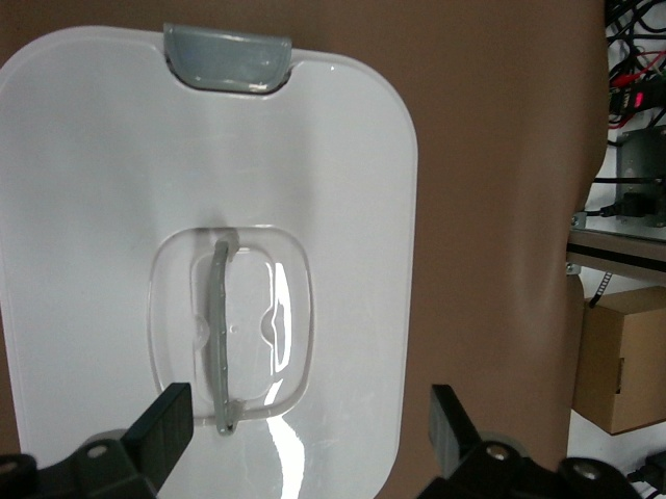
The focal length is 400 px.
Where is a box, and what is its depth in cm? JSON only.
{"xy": [620, 378], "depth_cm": 51.0}
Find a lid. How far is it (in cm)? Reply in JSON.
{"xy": [195, 236], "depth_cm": 23.0}
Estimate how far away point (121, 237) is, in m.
0.22
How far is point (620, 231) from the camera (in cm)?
53.5
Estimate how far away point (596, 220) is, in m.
0.52
